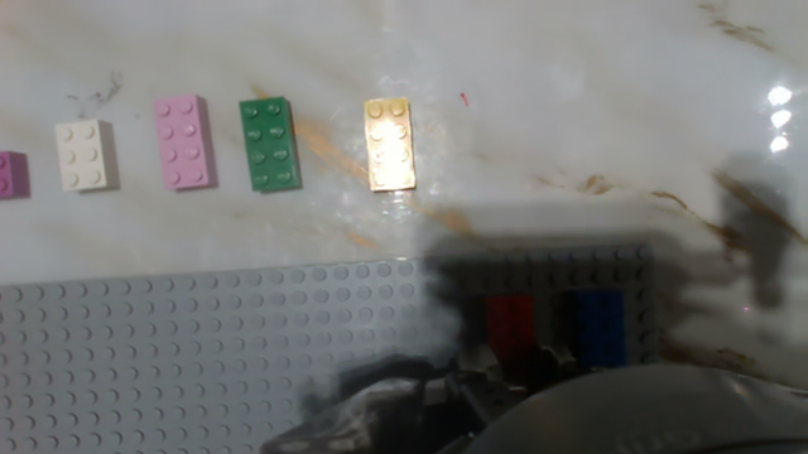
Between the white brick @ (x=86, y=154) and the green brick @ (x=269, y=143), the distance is 6.5 cm.
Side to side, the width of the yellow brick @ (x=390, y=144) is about 1.6 cm.
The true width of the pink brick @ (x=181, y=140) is 1.8 cm.
